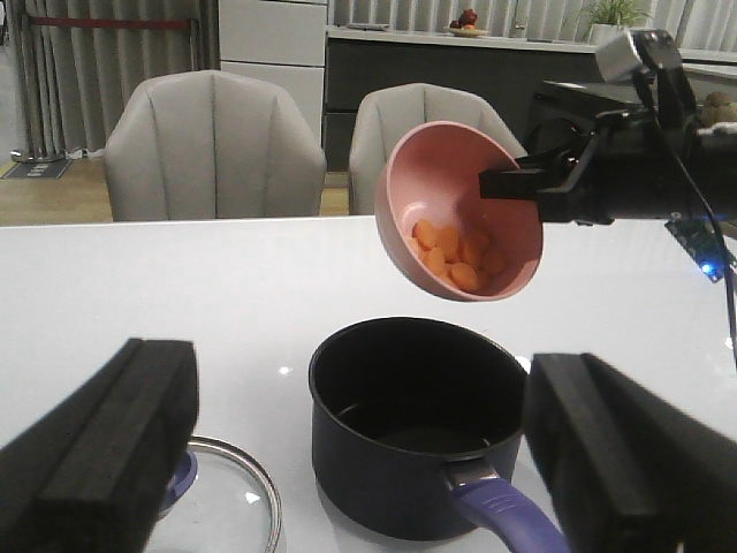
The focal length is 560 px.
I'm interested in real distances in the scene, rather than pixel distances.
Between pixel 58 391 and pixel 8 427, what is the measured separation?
52 millimetres

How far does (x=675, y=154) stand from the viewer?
12.88 inches

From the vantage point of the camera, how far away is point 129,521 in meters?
0.077

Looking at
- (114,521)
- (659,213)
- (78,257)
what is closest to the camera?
(114,521)

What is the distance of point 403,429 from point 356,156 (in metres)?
0.888

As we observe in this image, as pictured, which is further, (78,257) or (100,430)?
(78,257)

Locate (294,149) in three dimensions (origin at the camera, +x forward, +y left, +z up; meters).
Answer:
(1.297, 0.173, 0.233)

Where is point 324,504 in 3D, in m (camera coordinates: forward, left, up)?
(0.422, 0.034, -0.188)

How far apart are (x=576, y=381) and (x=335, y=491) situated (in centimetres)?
34.9

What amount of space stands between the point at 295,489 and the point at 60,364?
0.912ft

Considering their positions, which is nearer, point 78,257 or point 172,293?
point 172,293

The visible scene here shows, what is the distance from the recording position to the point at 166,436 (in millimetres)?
90

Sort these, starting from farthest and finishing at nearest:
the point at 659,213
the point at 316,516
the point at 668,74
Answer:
the point at 316,516, the point at 659,213, the point at 668,74

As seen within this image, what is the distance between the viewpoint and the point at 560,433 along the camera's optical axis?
0.302 ft

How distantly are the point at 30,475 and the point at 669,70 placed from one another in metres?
0.345

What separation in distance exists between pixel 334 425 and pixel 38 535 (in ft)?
1.046

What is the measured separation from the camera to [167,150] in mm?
1265

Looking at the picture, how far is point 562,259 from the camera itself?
87.5cm

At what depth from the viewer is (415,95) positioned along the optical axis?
1.427 metres

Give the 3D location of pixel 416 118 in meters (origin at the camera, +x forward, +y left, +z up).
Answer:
(1.425, -0.118, 0.335)

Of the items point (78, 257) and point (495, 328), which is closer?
point (495, 328)

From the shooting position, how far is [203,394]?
1.712 feet

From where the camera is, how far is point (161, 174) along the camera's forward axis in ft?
4.135
